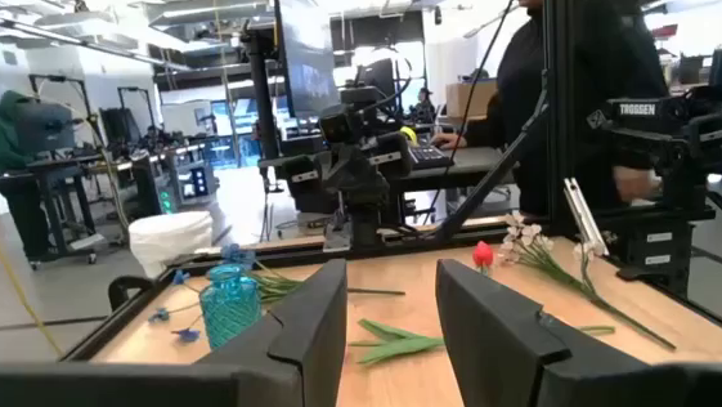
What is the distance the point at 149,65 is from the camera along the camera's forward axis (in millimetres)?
5047

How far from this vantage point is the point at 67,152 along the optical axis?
400.0 centimetres

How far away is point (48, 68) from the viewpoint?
471.7cm

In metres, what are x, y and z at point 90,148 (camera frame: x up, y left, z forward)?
(0.560, 2.772, 4.227)

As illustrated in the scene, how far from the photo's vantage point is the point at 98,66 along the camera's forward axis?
481.0 cm

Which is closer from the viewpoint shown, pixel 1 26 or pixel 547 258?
pixel 547 258

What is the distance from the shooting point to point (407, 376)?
16.16 inches

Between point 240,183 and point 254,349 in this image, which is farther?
point 240,183

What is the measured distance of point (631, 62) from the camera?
0.743 metres

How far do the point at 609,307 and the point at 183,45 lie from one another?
17.685 feet

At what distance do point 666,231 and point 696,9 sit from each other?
14.296ft

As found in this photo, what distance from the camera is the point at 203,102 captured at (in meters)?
4.700

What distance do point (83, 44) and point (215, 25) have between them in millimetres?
1498

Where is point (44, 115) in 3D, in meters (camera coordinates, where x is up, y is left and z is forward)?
(0.802, 2.880, 3.743)

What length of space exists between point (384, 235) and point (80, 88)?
5.103m

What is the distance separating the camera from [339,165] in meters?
0.571

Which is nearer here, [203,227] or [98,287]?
[203,227]
